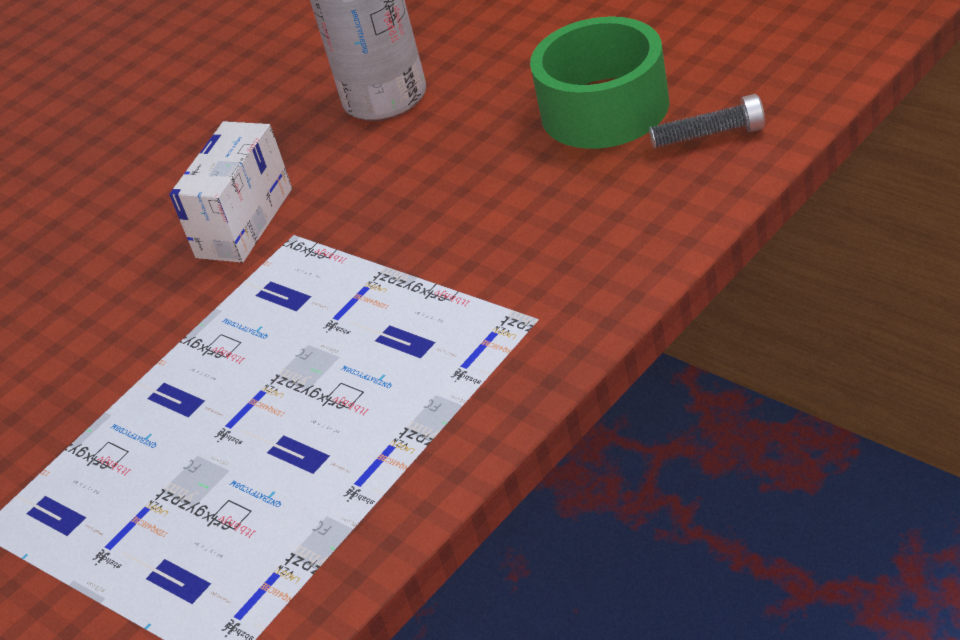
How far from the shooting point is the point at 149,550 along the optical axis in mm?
896

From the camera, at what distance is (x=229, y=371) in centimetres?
99.7

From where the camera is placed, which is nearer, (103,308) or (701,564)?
(103,308)

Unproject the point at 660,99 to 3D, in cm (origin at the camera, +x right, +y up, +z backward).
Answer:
(12.6, 15.5, -109.4)

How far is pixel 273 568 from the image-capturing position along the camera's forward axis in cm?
86.8

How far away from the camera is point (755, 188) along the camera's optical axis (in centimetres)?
102.9

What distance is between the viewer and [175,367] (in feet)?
3.31

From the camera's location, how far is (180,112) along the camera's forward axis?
1.24 metres

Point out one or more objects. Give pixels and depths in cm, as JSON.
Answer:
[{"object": "box", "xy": [231, 191], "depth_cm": 105.4}]

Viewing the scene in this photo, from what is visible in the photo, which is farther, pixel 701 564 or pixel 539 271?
pixel 701 564

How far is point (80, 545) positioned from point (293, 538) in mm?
131

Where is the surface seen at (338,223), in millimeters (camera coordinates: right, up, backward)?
(-99, 67, -1090)

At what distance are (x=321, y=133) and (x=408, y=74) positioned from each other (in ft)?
0.27

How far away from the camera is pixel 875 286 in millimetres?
1610

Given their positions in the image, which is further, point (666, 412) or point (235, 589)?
point (666, 412)

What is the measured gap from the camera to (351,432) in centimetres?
93.5

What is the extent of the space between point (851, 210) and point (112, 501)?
2.927ft

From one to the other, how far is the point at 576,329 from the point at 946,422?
0.84m
